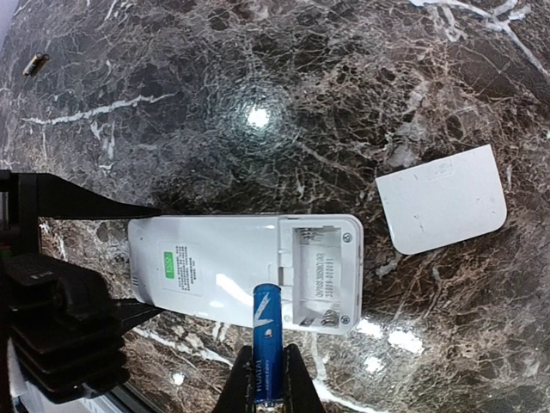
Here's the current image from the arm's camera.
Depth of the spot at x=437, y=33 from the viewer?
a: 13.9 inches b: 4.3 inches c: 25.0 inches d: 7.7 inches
b
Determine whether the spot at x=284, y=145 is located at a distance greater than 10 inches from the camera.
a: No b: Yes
a
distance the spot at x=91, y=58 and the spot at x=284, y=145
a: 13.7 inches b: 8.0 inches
b
